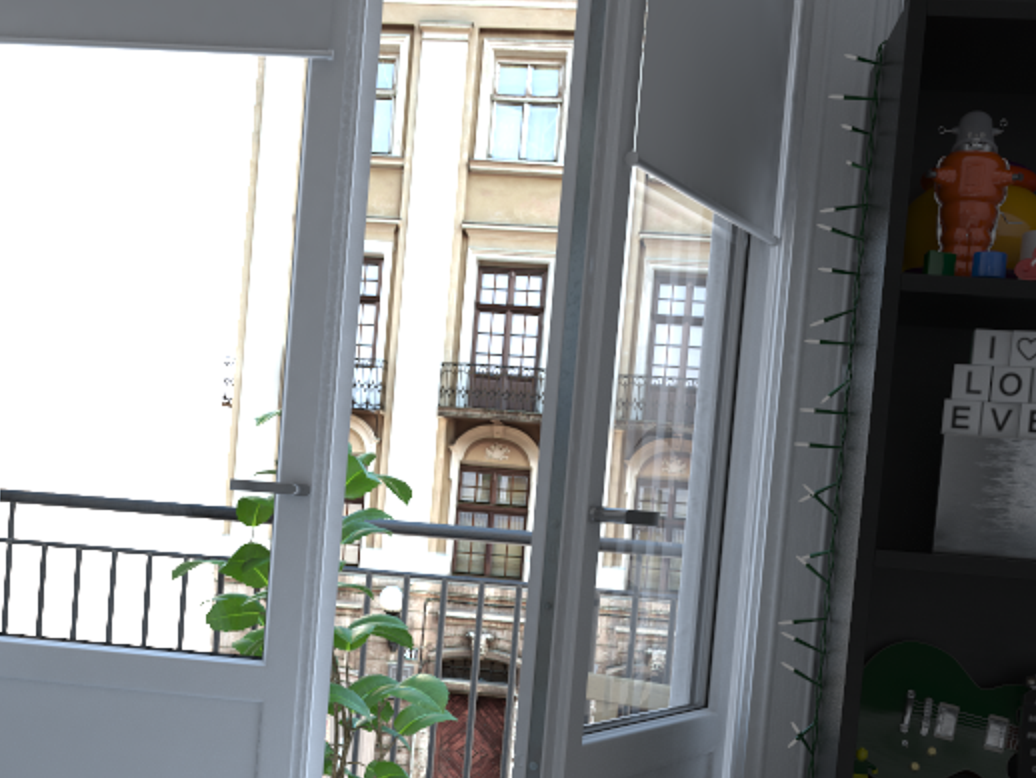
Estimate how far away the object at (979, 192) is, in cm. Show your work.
Edges: (990, 116), (947, 252)
Real size ≈ 16.4 cm
Size in pixels = √((990 − 947)² + (252 − 116)²) = 143 px
Focal length ≈ 1770 px
Distance from the camera = focal length × real size / size in pixels = 1770 × 16.4 / 143 = 203.0 cm
